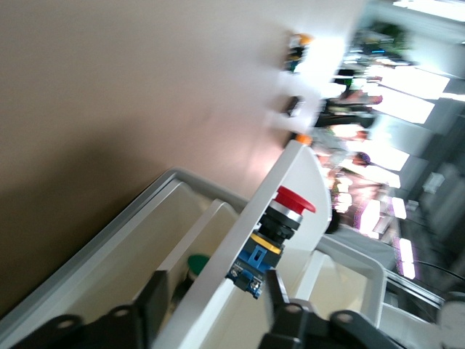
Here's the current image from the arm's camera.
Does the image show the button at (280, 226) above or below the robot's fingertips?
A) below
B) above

B

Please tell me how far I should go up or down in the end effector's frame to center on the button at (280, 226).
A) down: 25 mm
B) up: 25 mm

B

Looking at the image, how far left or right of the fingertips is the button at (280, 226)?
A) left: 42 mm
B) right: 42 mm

B

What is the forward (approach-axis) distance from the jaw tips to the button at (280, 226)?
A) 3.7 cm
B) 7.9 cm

A

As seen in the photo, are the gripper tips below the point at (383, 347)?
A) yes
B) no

B

